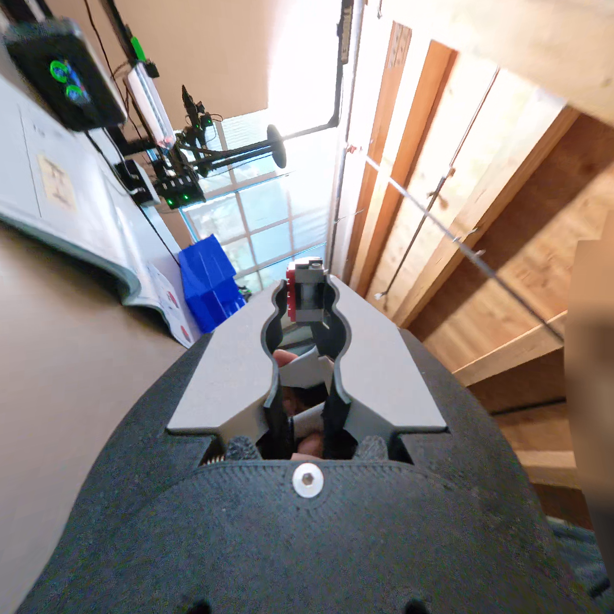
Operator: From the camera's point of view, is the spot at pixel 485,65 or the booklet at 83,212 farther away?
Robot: the spot at pixel 485,65
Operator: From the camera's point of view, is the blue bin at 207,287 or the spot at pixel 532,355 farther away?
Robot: the spot at pixel 532,355
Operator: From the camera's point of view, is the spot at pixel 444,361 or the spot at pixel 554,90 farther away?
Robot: the spot at pixel 444,361
